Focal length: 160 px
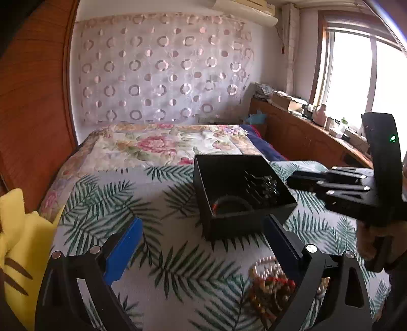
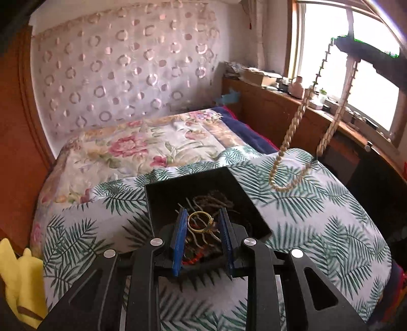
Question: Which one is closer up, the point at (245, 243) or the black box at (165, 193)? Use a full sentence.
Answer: In the comparison between the point at (245, 243) and the black box at (165, 193), the closer to the camera is the point at (245, 243).

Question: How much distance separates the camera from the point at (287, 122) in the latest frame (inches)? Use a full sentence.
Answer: The distance between the lens and the point at (287, 122) in the latest frame is 50.2 inches.

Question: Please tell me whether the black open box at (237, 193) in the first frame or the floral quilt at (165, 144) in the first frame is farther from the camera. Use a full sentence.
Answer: Out of the black open box at (237, 193) in the first frame and the floral quilt at (165, 144) in the first frame, the one further from the camera is the floral quilt.

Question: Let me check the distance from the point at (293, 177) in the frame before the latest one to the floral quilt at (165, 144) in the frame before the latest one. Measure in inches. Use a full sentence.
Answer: The floral quilt at (165, 144) in the frame before the latest one lies at a distance from the point at (293, 177) in the frame before the latest one of about 36.6 inches.

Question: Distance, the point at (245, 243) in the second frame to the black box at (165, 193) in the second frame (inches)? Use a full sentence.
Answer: The distance separating the point at (245, 243) in the second frame and the black box at (165, 193) in the second frame is roughly 6.5 inches.

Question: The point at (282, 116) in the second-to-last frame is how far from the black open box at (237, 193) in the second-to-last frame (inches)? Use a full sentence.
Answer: The vector from the black open box at (237, 193) in the second-to-last frame to the point at (282, 116) in the second-to-last frame has a length of 66.5 inches.

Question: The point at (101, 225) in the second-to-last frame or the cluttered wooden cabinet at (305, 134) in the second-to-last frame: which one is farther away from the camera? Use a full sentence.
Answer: Of the point at (101, 225) in the second-to-last frame and the cluttered wooden cabinet at (305, 134) in the second-to-last frame, the one farther from the camera is the cluttered wooden cabinet at (305, 134) in the second-to-last frame.

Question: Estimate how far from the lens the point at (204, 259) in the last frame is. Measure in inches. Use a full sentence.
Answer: From the lens, the point at (204, 259) in the last frame is about 6.8 inches away.

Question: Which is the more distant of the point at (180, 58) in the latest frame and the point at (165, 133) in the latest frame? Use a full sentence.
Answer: Between the point at (180, 58) in the latest frame and the point at (165, 133) in the latest frame, the one lying at greater depth is the point at (180, 58) in the latest frame.

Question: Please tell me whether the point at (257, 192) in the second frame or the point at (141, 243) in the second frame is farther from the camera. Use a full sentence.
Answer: For the point at (257, 192) in the second frame versus the point at (141, 243) in the second frame, the deeper object is the point at (257, 192) in the second frame.

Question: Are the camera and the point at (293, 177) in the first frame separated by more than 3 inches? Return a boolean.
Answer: true

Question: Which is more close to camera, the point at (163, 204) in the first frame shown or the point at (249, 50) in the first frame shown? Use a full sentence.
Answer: Comparing the point at (163, 204) in the first frame shown with the point at (249, 50) in the first frame shown, the nearer to the camera is the point at (163, 204) in the first frame shown.

